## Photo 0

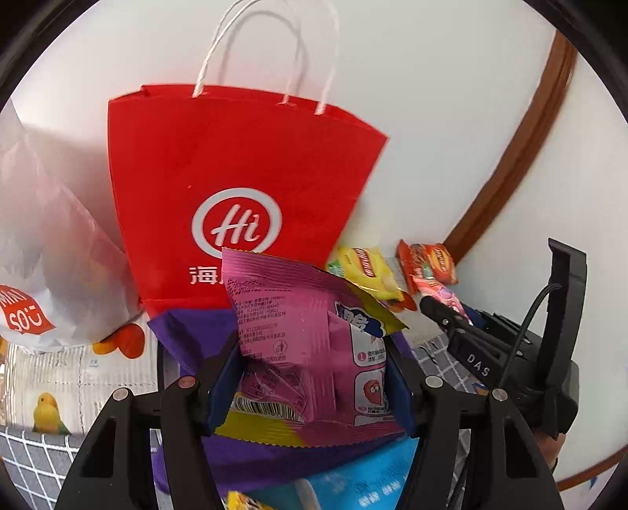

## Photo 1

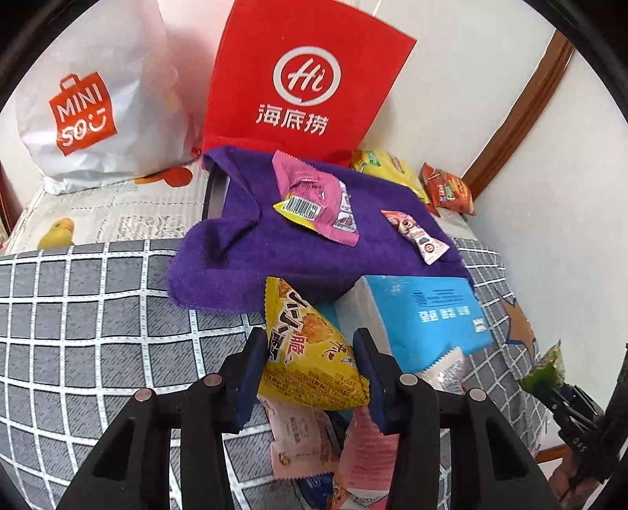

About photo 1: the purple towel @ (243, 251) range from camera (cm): 22.4
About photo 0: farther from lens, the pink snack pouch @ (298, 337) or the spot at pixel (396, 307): spot at pixel (396, 307)
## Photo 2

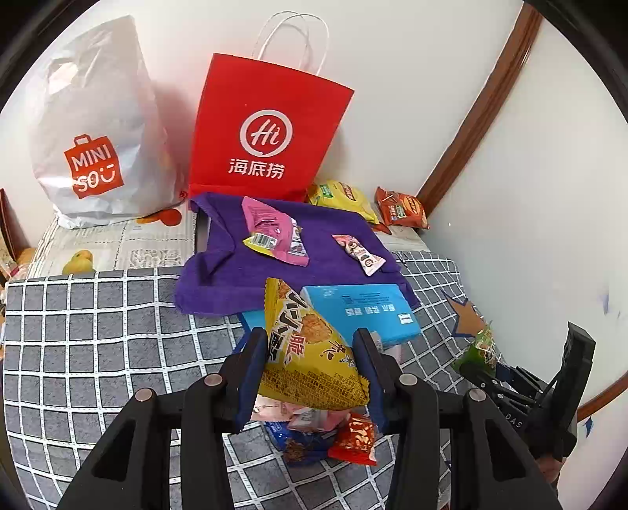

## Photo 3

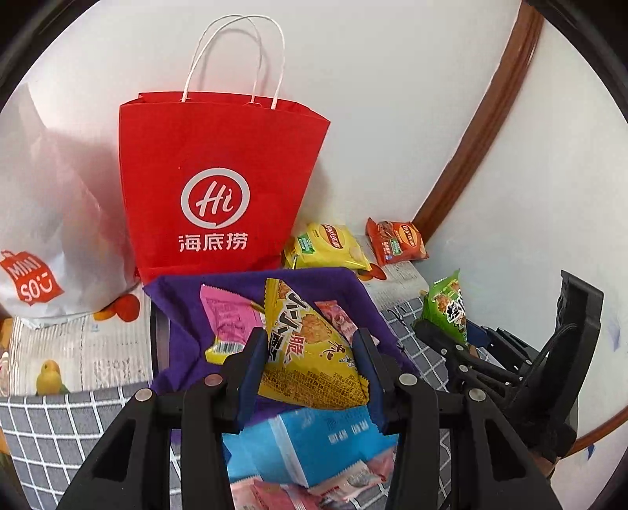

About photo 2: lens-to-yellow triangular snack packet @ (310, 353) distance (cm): 9.8
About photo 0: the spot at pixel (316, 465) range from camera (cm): 19.1
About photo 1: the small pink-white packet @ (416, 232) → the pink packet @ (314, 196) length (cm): 16.5
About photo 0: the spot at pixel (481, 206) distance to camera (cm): 48.3
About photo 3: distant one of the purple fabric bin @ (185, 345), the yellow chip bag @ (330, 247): yellow chip bag
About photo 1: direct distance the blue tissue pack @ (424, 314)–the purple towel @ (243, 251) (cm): 17.0
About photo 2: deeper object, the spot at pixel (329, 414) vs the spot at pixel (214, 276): spot at pixel (214, 276)
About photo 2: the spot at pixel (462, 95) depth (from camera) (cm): 43.7
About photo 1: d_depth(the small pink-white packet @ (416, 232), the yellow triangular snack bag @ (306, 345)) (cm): 21.4
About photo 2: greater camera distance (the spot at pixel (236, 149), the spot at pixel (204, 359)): spot at pixel (236, 149)
